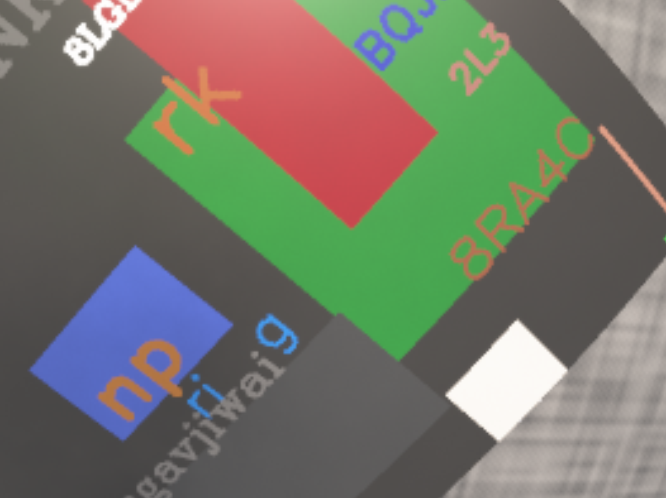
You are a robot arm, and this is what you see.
<question>If you measured straight from the spot at (338, 125) to the box at (224, 221) with a ruler, what would you get?</question>
<answer>Around 0.032 m.</answer>
<question>If you measured straight from the spot at (408, 84) to the spot at (140, 178) with a ruler, what would you get?</question>
<answer>Around 0.061 m.</answer>
<question>If you measured straight from the spot at (82, 82) to the spot at (500, 185) with a ruler, what would you get?</question>
<answer>Around 0.094 m.</answer>
<question>If you measured straight from the spot at (46, 16) to the spot at (343, 102) with a ruler, what would you get?</question>
<answer>Around 0.065 m.</answer>
<question>Depth reading at the box at (224, 221)?</question>
<answer>Around 0.157 m.</answer>
<question>distance camera the spot at (140, 178)</question>
<answer>Around 0.152 m.</answer>
<question>Work out how far the spot at (408, 84) is from the camera's viewpoint.</question>
<answer>Around 0.156 m.</answer>
<question>Distance of the spot at (82, 82) from the lens?</question>
<answer>Around 0.144 m.</answer>
